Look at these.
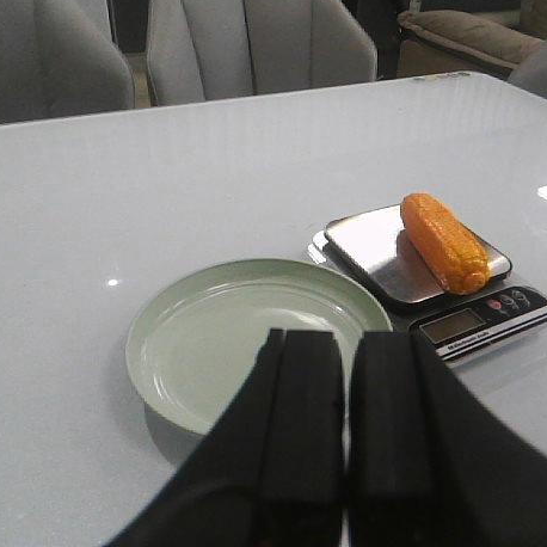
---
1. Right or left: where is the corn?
Right.
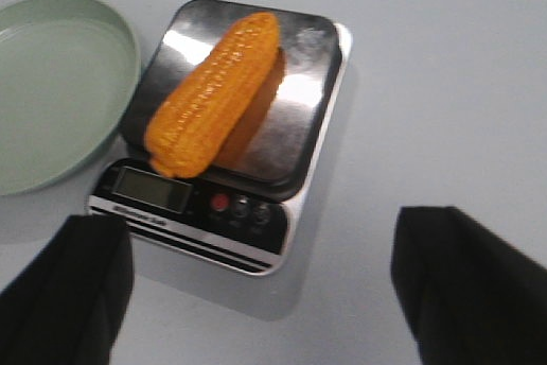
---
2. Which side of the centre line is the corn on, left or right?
Left.
